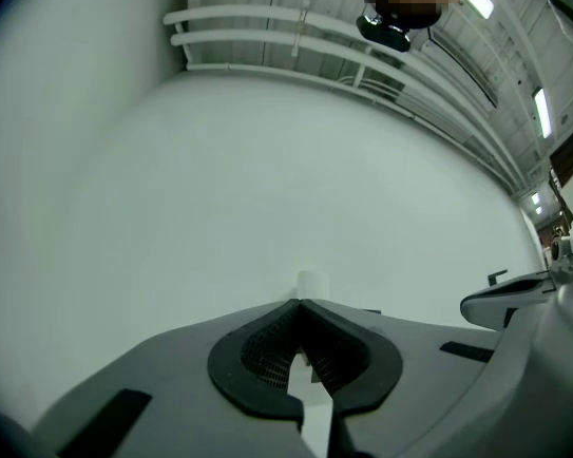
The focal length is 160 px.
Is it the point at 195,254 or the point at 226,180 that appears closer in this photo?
the point at 195,254

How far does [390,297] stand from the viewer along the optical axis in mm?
446

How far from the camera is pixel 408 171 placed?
2.395 ft

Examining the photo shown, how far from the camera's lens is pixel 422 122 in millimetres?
964

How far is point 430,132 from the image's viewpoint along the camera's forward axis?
103.5 centimetres

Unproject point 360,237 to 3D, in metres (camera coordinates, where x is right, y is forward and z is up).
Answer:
(0.249, 0.506, -0.032)

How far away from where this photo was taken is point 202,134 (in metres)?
0.57

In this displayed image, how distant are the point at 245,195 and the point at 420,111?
170.9 centimetres

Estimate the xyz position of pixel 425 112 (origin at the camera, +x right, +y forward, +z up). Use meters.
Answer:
(1.275, 0.950, 1.066)

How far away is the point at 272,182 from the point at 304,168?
148 mm

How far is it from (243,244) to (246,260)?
4.5 centimetres

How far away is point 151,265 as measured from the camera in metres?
0.36

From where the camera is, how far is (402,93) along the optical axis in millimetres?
865

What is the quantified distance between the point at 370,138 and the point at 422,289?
0.82m

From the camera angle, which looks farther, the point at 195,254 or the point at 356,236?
the point at 356,236

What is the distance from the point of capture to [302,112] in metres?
0.76

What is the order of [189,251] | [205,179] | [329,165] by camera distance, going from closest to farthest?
1. [189,251]
2. [205,179]
3. [329,165]

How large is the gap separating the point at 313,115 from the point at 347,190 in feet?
1.74

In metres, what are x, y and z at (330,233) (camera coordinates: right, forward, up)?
(0.140, 0.493, -0.016)

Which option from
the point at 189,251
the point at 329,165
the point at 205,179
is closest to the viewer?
the point at 189,251

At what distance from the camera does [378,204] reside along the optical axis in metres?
0.59

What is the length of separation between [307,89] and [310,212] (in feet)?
3.33
